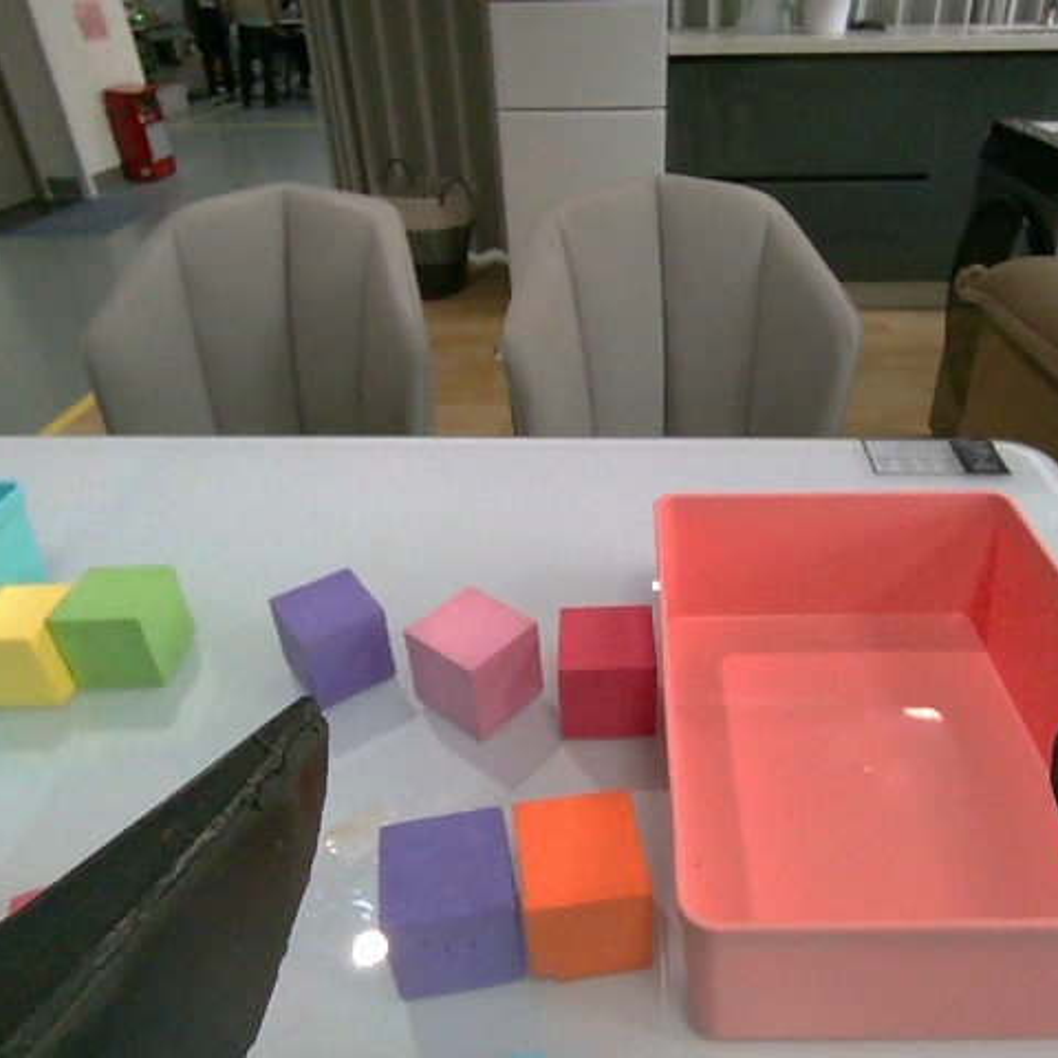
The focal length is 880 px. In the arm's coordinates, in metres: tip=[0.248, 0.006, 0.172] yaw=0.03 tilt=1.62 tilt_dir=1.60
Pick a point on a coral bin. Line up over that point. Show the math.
Coral bin: at (904, 979)
Going straight down, the gripper lands: below the image
Error right in the image ≈ 0.107 m
Error up in the image ≈ 0.164 m
Image right, in the arm's axes = (cos(yaw), sin(yaw)) = (cos(0.03), sin(0.03)) = (1.000, 0.030)
Image up, in the arm's axes = (-sin(yaw), cos(yaw)) = (-0.030, 1.000)
Move = error right × image right + error up × image up = 0.107 × (1.000, 0.030) + 0.164 × (-0.030, 1.000) = (0.102, 0.167) m
Goal = tip + move = (0.248, 0.006) + (0.102, 0.167) = (0.350, 0.173) m
Length of the move = √(0.102² + 0.167²) = 0.196 m
Lined up already (within 0.02 m)? 0.196 ≥ 0.02, so no
